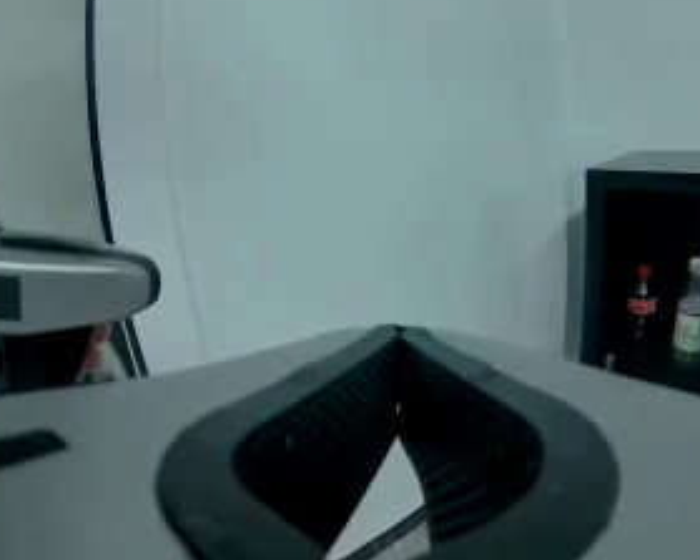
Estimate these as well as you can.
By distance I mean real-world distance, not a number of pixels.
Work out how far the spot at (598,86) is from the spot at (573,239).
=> 434 mm
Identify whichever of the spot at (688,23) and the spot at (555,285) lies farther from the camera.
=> The spot at (555,285)
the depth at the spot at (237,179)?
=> 607 mm
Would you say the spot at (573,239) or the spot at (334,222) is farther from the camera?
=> The spot at (573,239)
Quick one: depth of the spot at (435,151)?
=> 815 mm
